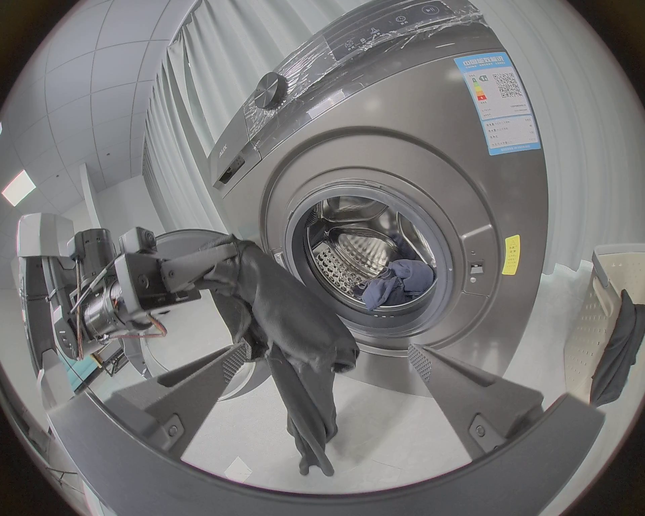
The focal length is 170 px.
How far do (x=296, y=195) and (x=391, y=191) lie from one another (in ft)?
0.528

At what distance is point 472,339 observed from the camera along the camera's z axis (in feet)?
0.742

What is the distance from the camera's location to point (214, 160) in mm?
345

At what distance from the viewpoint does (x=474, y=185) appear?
0.145 meters

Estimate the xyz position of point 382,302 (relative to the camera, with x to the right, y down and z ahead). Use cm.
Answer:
(14.6, 10.9, 40.9)

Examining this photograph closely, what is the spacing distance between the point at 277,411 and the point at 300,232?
565 mm

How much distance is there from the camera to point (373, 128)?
16.9 centimetres

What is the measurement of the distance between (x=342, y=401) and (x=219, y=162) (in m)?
0.715

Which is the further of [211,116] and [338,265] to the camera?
[211,116]

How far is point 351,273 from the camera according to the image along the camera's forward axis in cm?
65.5

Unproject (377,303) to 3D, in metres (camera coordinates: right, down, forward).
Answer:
(0.132, 0.111, 0.410)

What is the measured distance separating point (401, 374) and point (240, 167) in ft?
1.998

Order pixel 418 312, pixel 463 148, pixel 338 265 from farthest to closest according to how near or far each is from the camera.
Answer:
pixel 338 265 → pixel 418 312 → pixel 463 148

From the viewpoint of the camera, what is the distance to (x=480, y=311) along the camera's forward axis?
0.204 meters

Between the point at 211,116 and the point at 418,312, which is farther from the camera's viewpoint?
the point at 211,116

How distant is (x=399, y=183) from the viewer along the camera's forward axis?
196 millimetres

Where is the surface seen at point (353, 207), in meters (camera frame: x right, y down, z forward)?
(0.101, -0.163, 0.553)

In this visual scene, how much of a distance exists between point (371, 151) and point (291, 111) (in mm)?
126

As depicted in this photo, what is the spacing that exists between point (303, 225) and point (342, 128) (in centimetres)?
20.0

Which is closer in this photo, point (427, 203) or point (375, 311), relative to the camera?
point (427, 203)

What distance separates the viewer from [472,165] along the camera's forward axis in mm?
135

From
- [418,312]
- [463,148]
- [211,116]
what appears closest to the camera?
[463,148]

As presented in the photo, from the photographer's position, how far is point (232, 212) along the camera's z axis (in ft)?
1.341
